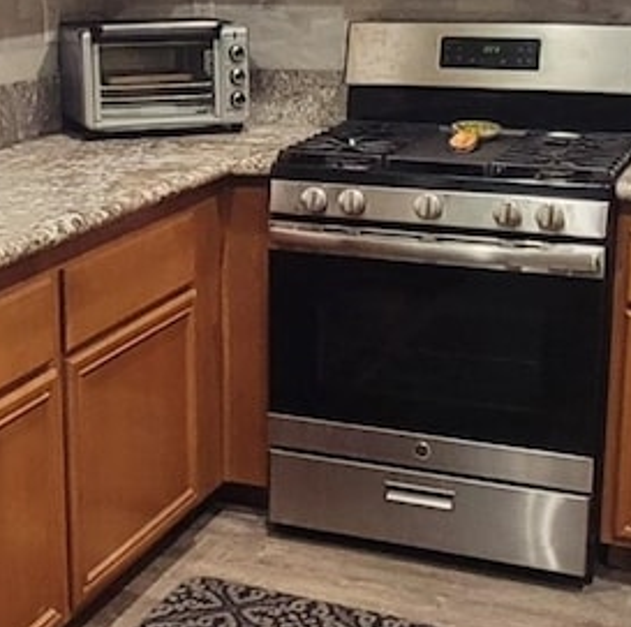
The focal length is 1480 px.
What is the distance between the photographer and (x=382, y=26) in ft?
12.5

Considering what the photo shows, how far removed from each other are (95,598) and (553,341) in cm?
110

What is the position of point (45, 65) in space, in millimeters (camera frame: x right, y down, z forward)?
(-691, -632, 3757)

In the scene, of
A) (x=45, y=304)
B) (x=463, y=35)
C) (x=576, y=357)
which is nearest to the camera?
(x=45, y=304)

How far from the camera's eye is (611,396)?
10.6 ft

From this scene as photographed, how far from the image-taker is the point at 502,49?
3699 mm

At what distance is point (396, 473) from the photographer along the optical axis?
3374 mm

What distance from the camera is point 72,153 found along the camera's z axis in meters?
3.47

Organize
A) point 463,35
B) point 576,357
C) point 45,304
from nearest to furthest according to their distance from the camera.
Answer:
point 45,304
point 576,357
point 463,35

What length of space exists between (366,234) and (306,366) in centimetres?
35

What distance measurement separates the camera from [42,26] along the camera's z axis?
3.76 m

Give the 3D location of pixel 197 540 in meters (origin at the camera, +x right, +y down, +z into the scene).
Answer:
(-0.28, 0.54, 3.51)

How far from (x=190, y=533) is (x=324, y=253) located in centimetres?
77

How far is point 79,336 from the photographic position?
2.81 metres

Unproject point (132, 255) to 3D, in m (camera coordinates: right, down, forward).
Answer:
(-0.37, -0.12, 2.99)

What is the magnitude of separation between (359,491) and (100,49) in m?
1.24

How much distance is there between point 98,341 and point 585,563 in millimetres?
1199

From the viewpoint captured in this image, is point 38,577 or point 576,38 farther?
point 576,38

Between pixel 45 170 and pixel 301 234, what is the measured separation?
59cm

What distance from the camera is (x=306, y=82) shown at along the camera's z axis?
395 cm

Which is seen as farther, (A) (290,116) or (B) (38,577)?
(A) (290,116)

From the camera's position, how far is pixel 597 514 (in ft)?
10.8
